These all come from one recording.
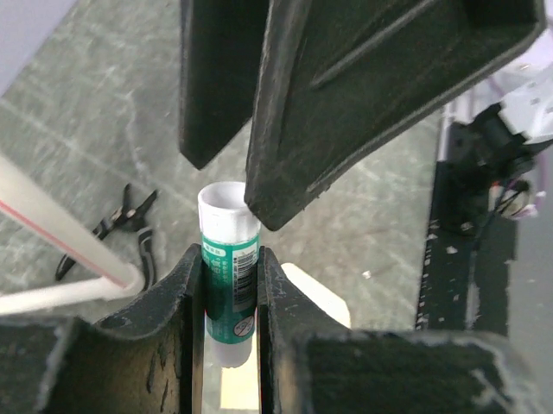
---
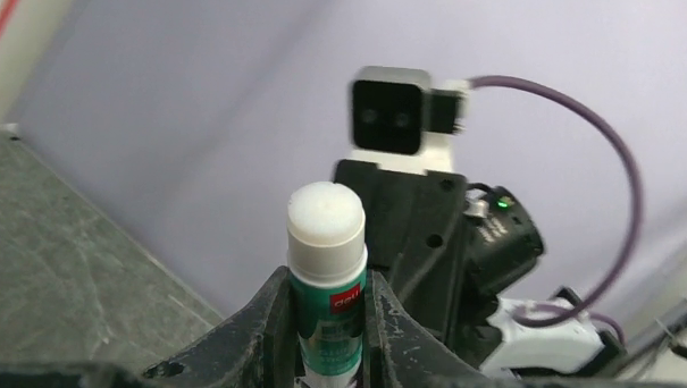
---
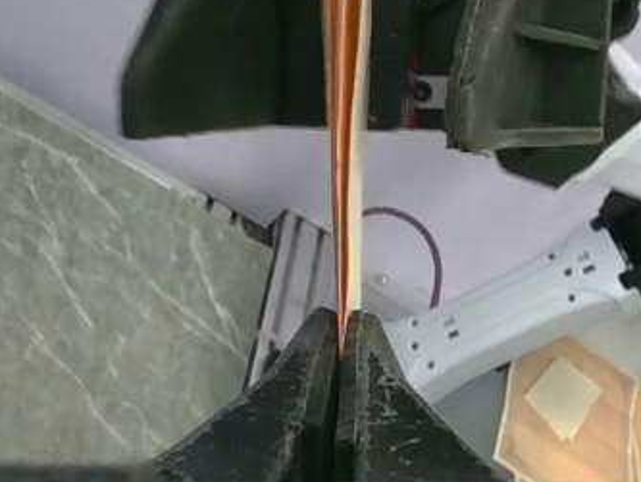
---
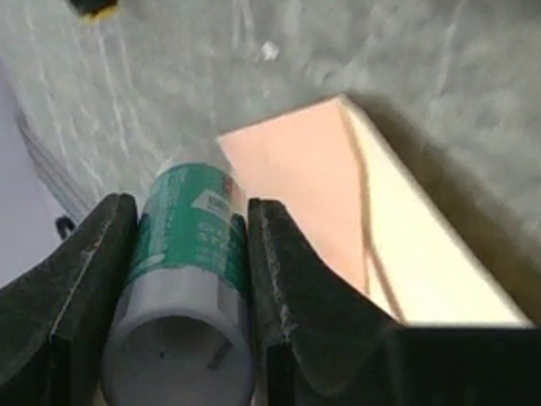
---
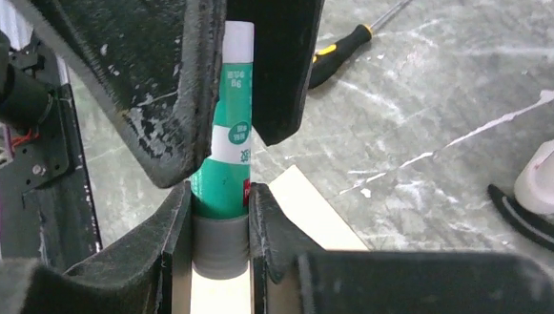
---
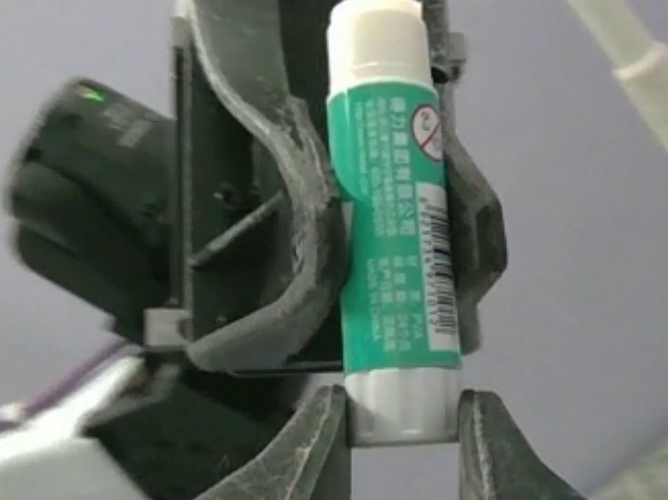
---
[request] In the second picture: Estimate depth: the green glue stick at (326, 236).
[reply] 10.5 cm
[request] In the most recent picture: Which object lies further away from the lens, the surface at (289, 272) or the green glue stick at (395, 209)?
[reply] The surface at (289, 272)
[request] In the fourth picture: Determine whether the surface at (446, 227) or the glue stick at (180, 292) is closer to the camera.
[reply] The glue stick at (180, 292)
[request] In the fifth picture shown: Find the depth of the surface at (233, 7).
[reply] 12.7 cm
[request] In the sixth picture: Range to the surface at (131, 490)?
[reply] 36.3 cm
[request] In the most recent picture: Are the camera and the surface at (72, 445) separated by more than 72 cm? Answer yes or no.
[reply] No
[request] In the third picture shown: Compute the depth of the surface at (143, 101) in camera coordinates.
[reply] 15.9 cm
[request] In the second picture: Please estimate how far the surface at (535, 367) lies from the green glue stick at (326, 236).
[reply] 43.7 cm
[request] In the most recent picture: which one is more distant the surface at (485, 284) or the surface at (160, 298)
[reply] The surface at (160, 298)
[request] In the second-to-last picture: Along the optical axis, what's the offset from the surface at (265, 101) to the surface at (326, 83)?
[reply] 26.4 cm
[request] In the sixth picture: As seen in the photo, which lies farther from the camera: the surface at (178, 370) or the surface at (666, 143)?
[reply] The surface at (666, 143)
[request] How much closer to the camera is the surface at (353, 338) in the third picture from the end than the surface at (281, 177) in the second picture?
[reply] 73.6 cm
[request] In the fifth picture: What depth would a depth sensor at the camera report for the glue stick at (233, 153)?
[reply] 12.3 cm
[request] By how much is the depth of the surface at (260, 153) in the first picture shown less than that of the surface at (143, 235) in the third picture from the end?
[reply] 4.3 cm
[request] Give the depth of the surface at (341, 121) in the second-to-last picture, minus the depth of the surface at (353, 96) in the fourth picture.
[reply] 15.6 cm
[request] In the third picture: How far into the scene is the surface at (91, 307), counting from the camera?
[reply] 69.2 cm
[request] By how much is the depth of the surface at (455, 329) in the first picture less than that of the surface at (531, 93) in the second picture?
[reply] 26.6 cm
